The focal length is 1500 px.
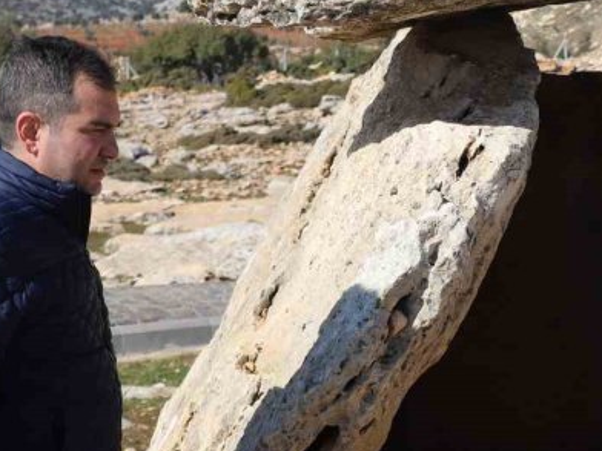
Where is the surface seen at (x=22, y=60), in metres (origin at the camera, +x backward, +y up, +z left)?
(-4.27, 0.46, 0.77)

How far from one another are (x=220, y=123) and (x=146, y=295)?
2345 cm

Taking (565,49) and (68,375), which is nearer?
(68,375)

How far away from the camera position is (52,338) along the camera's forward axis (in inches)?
163

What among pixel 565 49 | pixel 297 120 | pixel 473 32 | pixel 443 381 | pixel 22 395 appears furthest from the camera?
pixel 565 49

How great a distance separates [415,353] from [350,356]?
28 cm

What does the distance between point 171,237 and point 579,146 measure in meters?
9.59

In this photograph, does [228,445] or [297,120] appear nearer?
[228,445]

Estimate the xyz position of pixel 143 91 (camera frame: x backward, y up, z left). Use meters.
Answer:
(-47.65, 4.22, 4.90)

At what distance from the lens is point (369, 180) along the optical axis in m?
6.22

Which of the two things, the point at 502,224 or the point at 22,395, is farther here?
the point at 502,224

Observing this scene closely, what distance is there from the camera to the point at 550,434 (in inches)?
323

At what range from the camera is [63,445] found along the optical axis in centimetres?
418

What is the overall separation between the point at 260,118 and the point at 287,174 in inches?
396

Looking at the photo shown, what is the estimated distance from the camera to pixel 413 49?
651 centimetres

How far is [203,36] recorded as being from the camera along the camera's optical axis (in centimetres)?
5409

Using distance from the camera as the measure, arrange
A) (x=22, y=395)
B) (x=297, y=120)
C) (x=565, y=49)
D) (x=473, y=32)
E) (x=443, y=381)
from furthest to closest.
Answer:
(x=565, y=49)
(x=297, y=120)
(x=443, y=381)
(x=473, y=32)
(x=22, y=395)

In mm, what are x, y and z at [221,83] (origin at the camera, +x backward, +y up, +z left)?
(-50740, 4768, 2635)

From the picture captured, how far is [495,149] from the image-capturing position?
5765mm

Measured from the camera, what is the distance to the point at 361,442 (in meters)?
5.53

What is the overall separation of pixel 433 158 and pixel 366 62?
4493 centimetres

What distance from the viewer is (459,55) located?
6.39 m

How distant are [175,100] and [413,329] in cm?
3933
